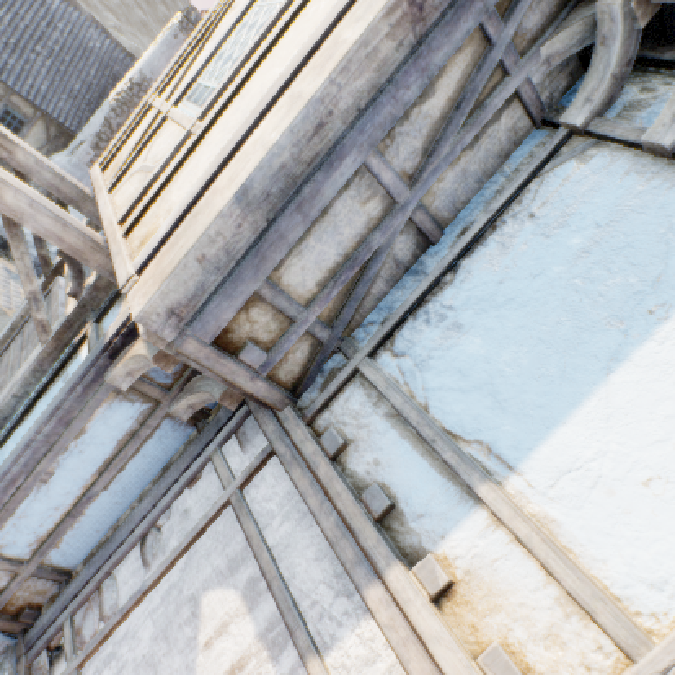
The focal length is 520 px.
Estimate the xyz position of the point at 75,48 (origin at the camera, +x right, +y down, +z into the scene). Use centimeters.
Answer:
(-816, -893, 1622)

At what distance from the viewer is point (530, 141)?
3260 mm

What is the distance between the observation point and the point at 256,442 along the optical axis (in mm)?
3455

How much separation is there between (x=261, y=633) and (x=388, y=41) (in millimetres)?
3156

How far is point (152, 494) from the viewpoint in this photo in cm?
381

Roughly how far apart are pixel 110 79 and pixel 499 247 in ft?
59.6

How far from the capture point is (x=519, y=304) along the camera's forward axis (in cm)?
278

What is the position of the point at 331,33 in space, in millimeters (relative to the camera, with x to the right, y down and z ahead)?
(-42, -1618, 2896)

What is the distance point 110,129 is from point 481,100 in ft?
50.7

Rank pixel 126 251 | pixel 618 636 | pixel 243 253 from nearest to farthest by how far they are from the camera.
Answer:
pixel 618 636, pixel 243 253, pixel 126 251

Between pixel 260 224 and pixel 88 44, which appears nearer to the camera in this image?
pixel 260 224

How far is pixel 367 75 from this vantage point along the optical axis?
108 inches

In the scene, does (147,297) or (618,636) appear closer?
(618,636)

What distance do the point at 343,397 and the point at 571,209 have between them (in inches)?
63.3

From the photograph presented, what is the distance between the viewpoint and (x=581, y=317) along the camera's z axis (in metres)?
2.55

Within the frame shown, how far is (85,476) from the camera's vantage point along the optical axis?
145 inches

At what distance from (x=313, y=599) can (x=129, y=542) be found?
69.9 inches

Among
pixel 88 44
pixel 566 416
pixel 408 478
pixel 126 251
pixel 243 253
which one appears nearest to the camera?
pixel 566 416

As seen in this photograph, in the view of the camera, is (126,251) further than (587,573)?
Yes

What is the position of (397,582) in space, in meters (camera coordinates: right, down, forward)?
(0.27, 1.15, 2.40)

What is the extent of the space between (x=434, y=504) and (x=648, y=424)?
972mm

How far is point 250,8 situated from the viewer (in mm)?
4492

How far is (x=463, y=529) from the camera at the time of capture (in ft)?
7.85
